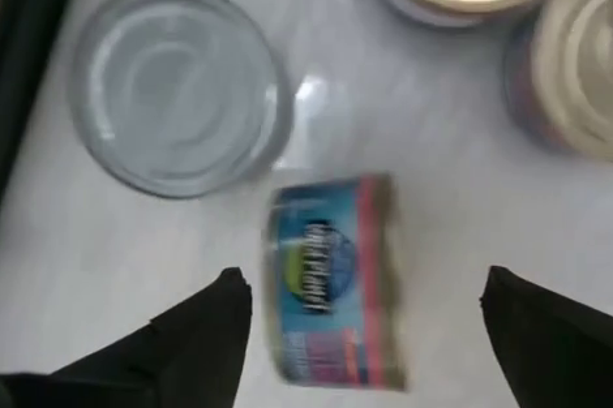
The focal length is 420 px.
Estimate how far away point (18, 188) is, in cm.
20.2
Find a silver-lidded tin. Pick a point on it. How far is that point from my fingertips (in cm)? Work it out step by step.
Where the fingertips would meet: at (366, 292), depth ≈ 11.0 cm
Silver-lidded tin: at (178, 103), depth ≈ 19.7 cm
Ahead = object depth - fingertip depth = 19.7 - 11.0 = 8.7 cm
Right of the fingertips ≈ -8.0 cm
Down from the fingertips ≈ -7.3 cm
Straight-line distance = √(ahead² + right² + down²) = √(8.7² + (-8.0)² + (-7.3)²) = 13.9 cm
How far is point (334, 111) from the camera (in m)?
0.199
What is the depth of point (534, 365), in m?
0.082
